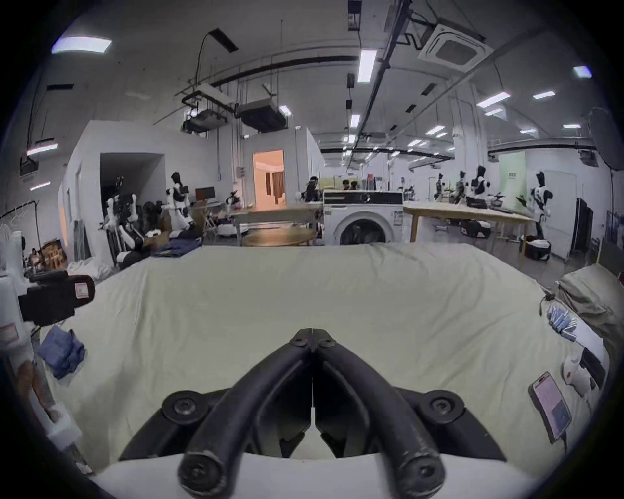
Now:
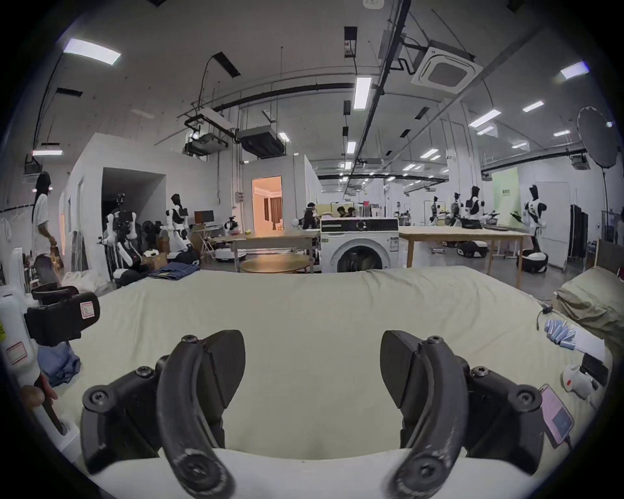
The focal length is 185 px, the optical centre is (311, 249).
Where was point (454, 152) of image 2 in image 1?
[461, 131]
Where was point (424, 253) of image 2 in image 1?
[427, 229]
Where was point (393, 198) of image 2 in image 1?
[397, 173]
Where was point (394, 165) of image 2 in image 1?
[399, 140]
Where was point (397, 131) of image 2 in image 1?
[402, 106]
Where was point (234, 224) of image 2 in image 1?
[236, 199]
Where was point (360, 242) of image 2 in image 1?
[363, 215]
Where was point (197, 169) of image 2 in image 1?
[196, 146]
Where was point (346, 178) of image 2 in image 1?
[349, 152]
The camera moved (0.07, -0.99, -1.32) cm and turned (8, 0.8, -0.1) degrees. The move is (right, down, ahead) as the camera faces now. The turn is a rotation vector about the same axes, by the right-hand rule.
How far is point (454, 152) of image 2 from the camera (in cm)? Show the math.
In image 1: (461, 131)
Lens distortion: too large to triangulate
Depth ≈ 451.6 cm
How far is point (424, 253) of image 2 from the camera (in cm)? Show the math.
In image 1: (427, 229)
Lens distortion: too large to triangulate
Depth ≈ 389.8 cm
